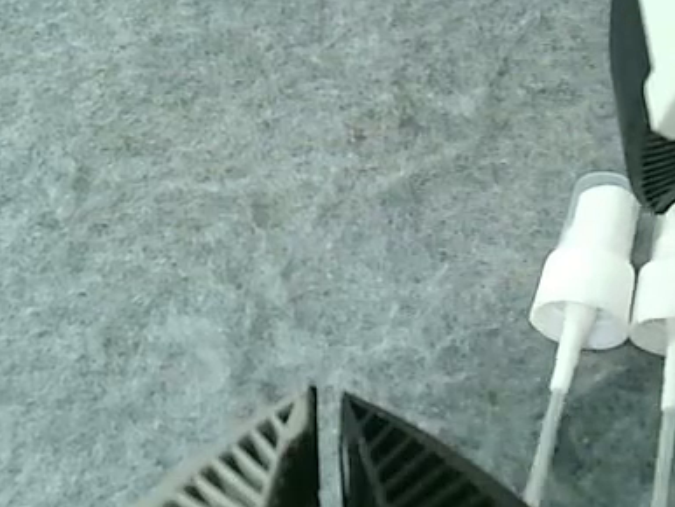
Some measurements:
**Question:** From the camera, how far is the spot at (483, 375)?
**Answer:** 20.7 cm

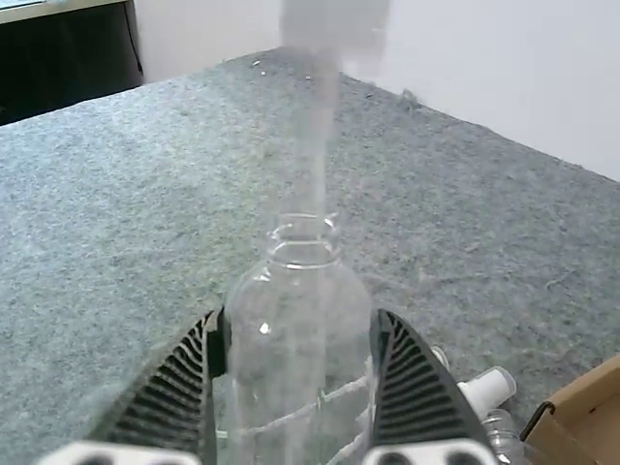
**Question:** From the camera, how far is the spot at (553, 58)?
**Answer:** 52.9 cm

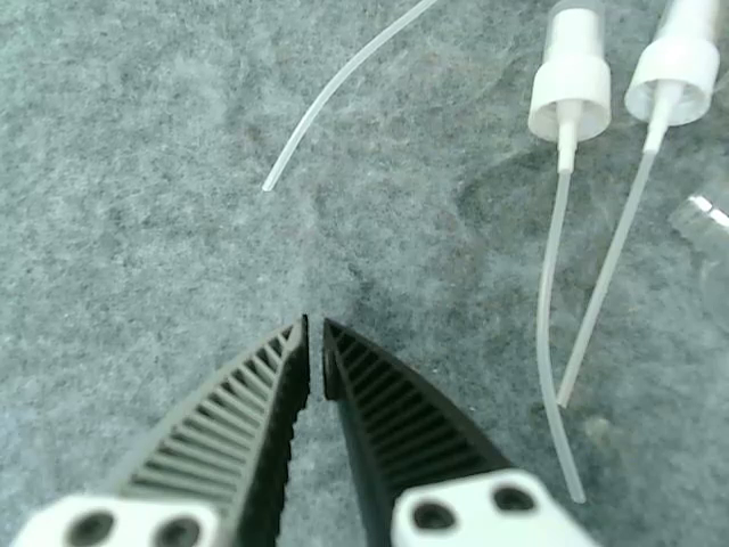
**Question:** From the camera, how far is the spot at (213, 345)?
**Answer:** 16.0 cm

